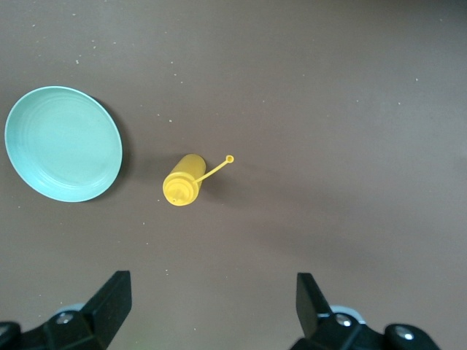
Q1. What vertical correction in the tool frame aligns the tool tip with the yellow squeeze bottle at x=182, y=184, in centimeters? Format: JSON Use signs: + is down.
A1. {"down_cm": -2.6}

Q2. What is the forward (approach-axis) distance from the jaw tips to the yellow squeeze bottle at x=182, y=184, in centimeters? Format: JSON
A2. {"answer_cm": 20.6}

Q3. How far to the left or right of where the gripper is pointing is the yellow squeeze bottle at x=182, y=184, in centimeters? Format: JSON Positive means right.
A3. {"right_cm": -5.5}

